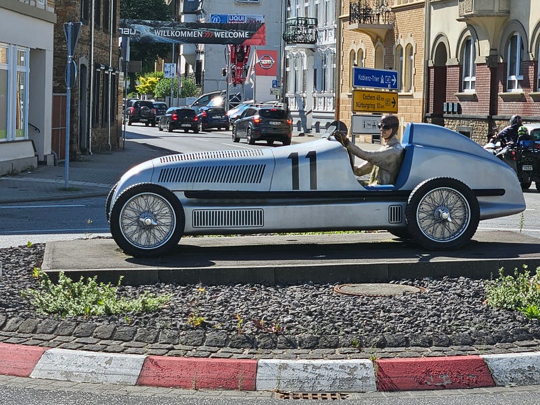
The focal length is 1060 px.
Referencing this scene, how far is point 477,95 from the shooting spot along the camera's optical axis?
39156mm

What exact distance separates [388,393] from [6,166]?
19.0m

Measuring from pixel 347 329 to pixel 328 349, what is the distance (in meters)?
0.44

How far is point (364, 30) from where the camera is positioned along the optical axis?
48688 millimetres

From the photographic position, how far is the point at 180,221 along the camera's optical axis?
9461 millimetres

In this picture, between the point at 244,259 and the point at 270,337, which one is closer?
the point at 270,337

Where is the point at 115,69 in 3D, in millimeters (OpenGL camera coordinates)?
(-5702, 4929, -39281)

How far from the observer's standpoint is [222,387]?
5.86 meters

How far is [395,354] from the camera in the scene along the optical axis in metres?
6.20

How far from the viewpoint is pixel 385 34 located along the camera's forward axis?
48.3 metres

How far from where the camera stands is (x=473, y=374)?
6.00 meters

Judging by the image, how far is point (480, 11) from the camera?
122ft

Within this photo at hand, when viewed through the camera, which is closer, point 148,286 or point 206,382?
point 206,382

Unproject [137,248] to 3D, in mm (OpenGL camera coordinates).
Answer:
(-1176, -410, -9422)

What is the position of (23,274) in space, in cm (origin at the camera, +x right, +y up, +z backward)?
(-203, -59, -874)

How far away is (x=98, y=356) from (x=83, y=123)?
2706 cm

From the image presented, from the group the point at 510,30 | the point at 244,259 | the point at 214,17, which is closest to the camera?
the point at 244,259

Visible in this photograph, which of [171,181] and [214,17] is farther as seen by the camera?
[214,17]

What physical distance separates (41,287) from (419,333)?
300cm

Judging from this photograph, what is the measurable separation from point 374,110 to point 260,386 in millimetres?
21398

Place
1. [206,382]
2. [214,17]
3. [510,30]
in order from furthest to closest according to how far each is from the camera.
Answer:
[214,17] → [510,30] → [206,382]

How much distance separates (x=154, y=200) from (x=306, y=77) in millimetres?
54011

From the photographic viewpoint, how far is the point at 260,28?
59562 mm
